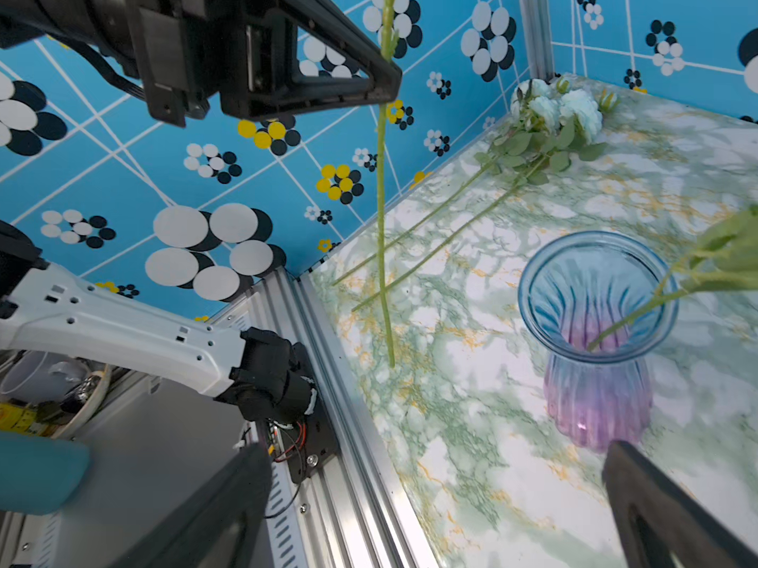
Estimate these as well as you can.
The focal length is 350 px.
- Would the vase remain out ahead of the end effector after it moves 10in forward? True or false?
- false
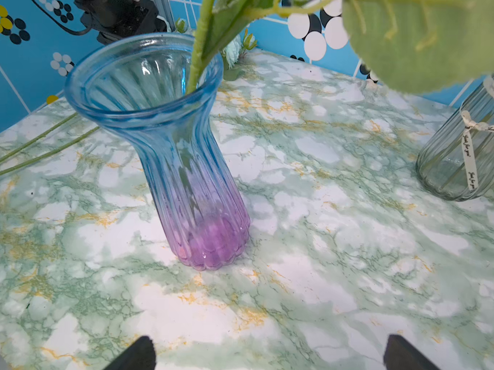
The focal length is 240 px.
- Would the vase near x=125, y=87 remain out ahead of the end effector after it moves 3.9in forward? True or false?
- true
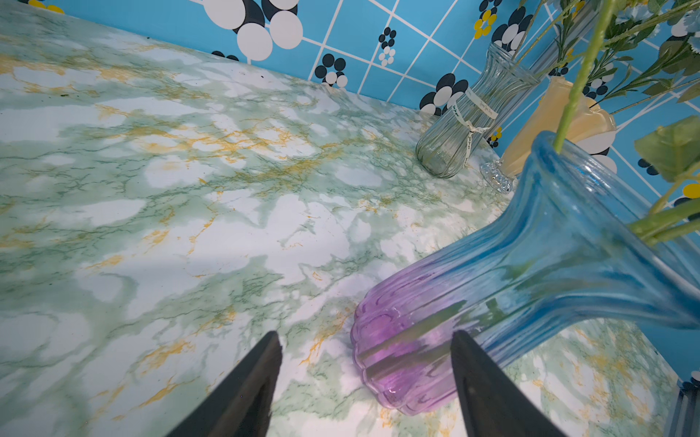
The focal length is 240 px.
- Would the vase near x=443, y=148 remain out ahead of the end effector after it moves 30in forward? True or false?
- false
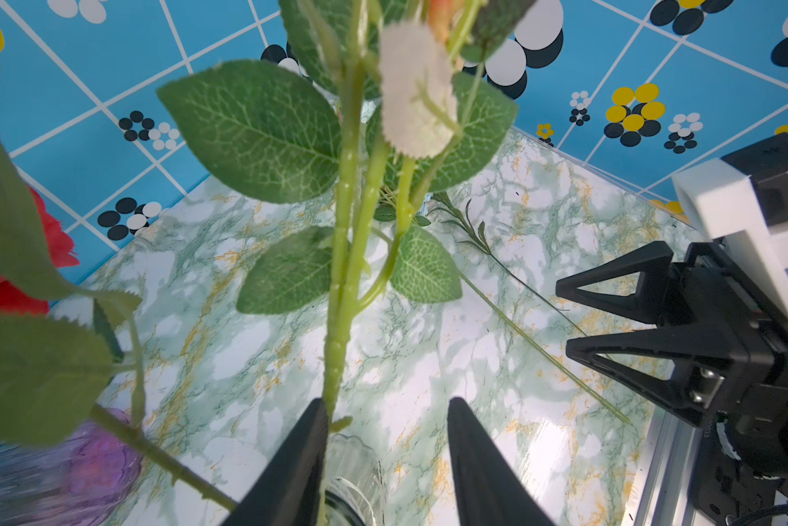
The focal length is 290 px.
- Would the stem near x=611, y=408 remain out ahead of the end effector after it moves 3in forward? True or false?
- true
